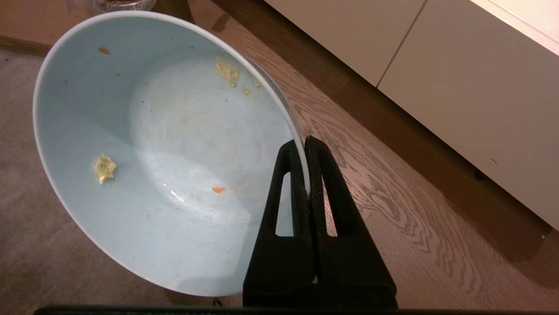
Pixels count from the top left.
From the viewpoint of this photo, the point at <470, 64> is 49 cm away.
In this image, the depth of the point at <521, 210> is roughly 74 cm.
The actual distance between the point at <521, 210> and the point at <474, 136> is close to 32 cm.
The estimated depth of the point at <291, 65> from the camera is 87 cm.
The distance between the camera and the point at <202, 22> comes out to 92 cm.
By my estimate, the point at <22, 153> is 75 cm from the camera.
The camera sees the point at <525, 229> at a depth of 72 cm.
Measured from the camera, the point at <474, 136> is 59 cm away.
